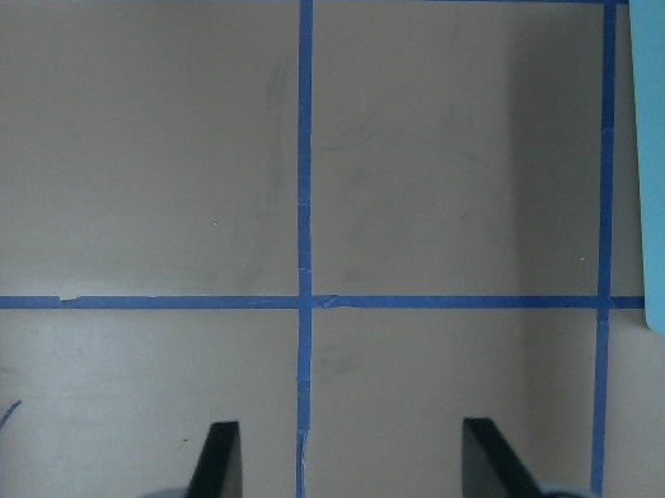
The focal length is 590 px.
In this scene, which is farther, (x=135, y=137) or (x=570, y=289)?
(x=570, y=289)

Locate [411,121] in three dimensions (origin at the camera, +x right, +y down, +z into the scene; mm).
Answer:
(61, -99, 460)

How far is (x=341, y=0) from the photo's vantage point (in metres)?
0.449

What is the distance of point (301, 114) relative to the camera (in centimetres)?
45.4

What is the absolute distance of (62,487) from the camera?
46.5 cm

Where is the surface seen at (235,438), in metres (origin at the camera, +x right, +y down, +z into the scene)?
(-0.024, 0.047, 0.147)

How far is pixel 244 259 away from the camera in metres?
0.460

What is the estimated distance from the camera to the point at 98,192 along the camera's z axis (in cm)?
44.8

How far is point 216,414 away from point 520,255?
0.272 meters

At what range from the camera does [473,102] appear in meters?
0.462

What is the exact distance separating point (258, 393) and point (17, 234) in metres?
0.225

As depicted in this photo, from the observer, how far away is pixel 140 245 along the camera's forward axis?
45.3 centimetres

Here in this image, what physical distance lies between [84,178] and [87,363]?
0.145 metres

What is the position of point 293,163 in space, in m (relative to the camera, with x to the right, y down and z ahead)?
(-0.031, -0.067, 0.456)

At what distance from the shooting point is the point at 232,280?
461 mm

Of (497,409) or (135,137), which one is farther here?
(497,409)

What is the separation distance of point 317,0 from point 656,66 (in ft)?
0.832

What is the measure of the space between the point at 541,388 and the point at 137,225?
1.132ft

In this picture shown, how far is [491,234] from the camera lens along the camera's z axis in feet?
1.548

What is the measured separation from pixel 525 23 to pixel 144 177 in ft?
1.043
